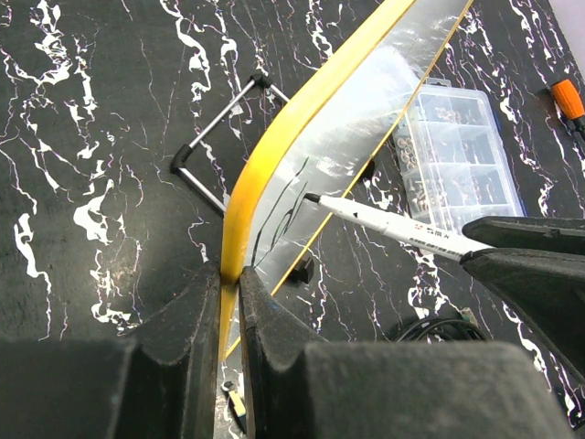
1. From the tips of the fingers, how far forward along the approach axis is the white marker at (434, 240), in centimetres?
around 1.4 cm
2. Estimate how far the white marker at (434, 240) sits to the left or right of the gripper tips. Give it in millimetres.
right 82 mm
